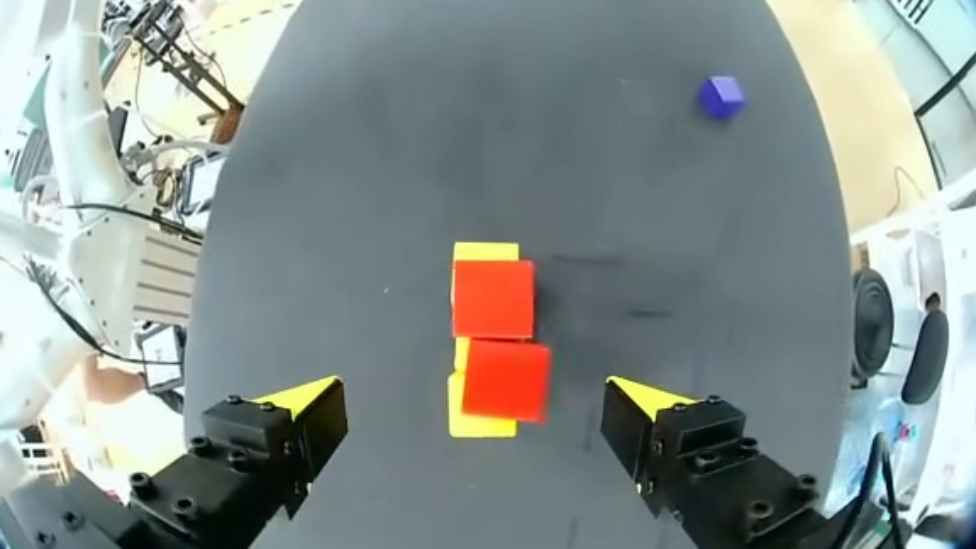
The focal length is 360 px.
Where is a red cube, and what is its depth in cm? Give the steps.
Location: (507, 375)
Edge pixels: (465, 374), (547, 384)
Apparent size = sqrt((547 - 465)^2 + (384 - 374)^2) = 83 px
Real size ≈ 3.1 cm
Distance = focal length * real size / apparent size = 360 * 3.1 / 83 = 13.4 cm
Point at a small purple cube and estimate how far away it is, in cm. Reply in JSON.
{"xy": [722, 99], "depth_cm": 24.5}
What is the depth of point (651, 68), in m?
0.286
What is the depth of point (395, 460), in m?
0.231
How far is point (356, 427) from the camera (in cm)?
23.8
